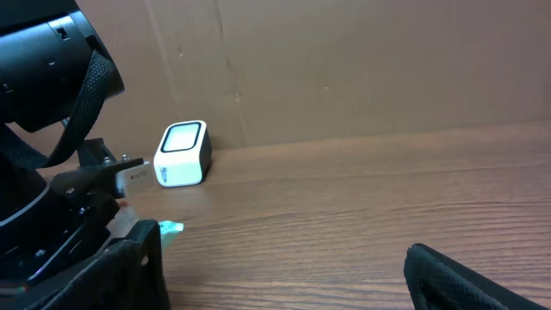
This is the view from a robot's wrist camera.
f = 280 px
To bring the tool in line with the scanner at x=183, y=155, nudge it left.
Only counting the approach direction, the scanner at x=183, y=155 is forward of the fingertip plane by 15.3 in.
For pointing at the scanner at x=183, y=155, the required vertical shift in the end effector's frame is down.
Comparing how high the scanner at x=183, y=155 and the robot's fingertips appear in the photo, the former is higher.
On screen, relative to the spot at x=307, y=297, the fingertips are higher.
